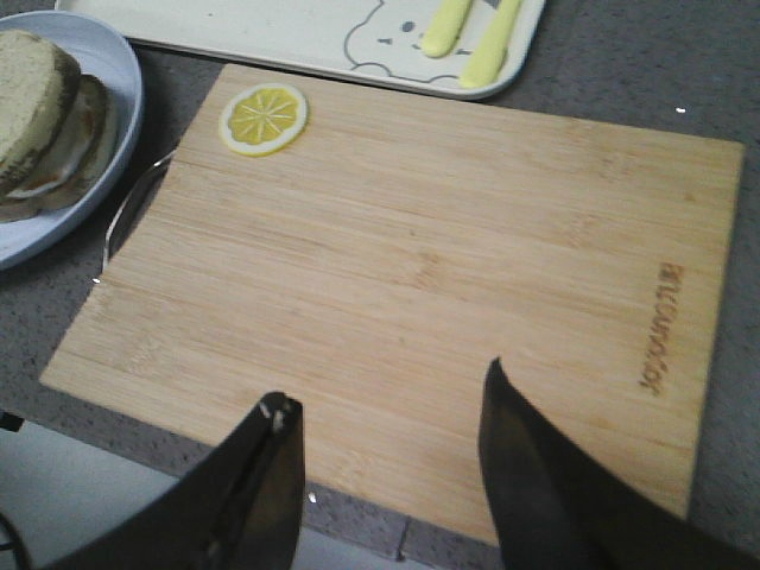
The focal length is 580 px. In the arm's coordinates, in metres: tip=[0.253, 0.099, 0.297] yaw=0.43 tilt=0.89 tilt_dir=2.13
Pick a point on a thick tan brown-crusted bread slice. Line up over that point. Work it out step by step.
Thick tan brown-crusted bread slice: at (40, 74)
Where the gripper would land: (449, 528)
Error right in the picture ≈ -0.223 m
Error up in the picture ≈ 0.251 m
Picture right, in the arm's axes = (cos(yaw), sin(yaw)) = (cos(0.43), sin(0.43)) = (0.909, 0.417)
Picture up, in the arm's axes = (-sin(yaw), cos(yaw)) = (-0.417, 0.909)
Move = error right × picture right + error up × picture up = -0.223 × (0.909, 0.417) + 0.251 × (-0.417, 0.909) = (-0.307, 0.135) m
Goal = tip + move = (0.253, 0.099) + (-0.307, 0.135) = (-0.054, 0.234) m
Distance to move = √((-0.307)² + 0.135²) = 0.335 m
Lined up already (within 0.02 m)? 0.335 ≥ 0.02, so no
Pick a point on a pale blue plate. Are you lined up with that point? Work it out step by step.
Pale blue plate: at (101, 50)
Where the gripper would land: (449, 528)
Error right in the picture ≈ -0.232 m
Error up in the picture ≈ 0.330 m
Picture right, in the arm's axes = (cos(yaw), sin(yaw)) = (cos(0.43), sin(0.43)) = (0.909, 0.417)
Picture up, in the arm's axes = (-sin(yaw), cos(yaw)) = (-0.417, 0.909)
Move = error right × picture right + error up × picture up = -0.232 × (0.909, 0.417) + 0.330 × (-0.417, 0.909) = (-0.348, 0.203) m
Goal = tip + move = (0.253, 0.099) + (-0.348, 0.203) = (-0.095, 0.302) m
Distance to move = √((-0.348)² + 0.203²) = 0.403 m
Lined up (within 0.02 m)? 0.403 ≥ 0.02, so no
